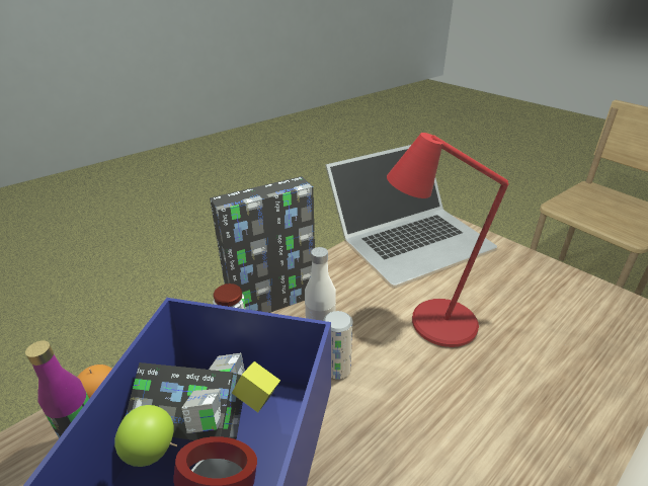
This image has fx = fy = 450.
Seen from the camera, the spot at pixel <509, 482> lies at a depth of 70.5cm.
Seen from the camera, the box near <209, 401> lies at a depth of 63.2cm.
Seen from the camera, the block near <255, 387> lies at a depth of 65.5cm.
